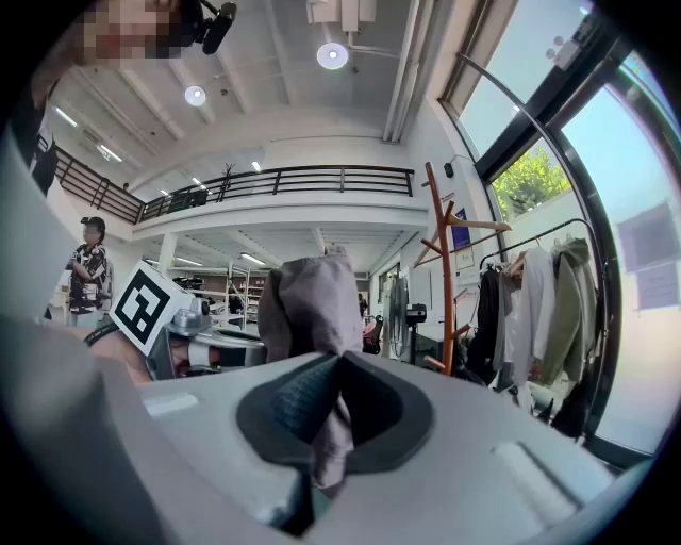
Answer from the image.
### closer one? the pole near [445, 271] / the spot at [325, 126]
The pole near [445, 271].

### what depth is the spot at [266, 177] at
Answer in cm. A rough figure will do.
277 cm.

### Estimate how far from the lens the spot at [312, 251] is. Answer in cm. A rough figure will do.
439 cm.

